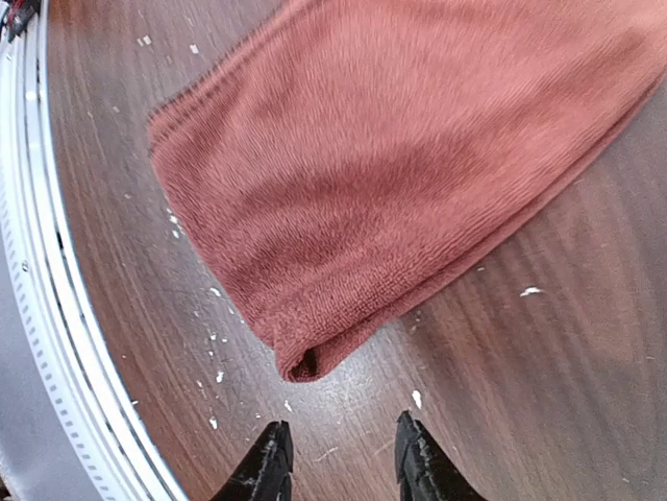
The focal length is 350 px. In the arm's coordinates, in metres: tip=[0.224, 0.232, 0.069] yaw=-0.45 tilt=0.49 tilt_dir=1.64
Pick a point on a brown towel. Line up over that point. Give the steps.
Brown towel: at (344, 166)
Where the gripper would land: (379, 370)
Offset right in the picture ~ -0.012 m
Offset up in the picture ~ 0.090 m
Picture right, in the arm's axes = (cos(yaw), sin(yaw)) = (cos(-0.45), sin(-0.45)) = (0.900, -0.435)
Picture up, in the arm's axes = (-sin(yaw), cos(yaw)) = (0.435, 0.900)
Move = offset right * picture right + offset up * picture up = -0.012 * (0.900, -0.435) + 0.090 * (0.435, 0.900) = (0.028, 0.086) m
New position = tip + move = (0.224, 0.232) + (0.028, 0.086) = (0.252, 0.318) m
Length of the move = sqrt(0.028**2 + 0.086**2) = 0.090 m
Lined up already (within 0.02 m)? 0.090 >= 0.02, so no
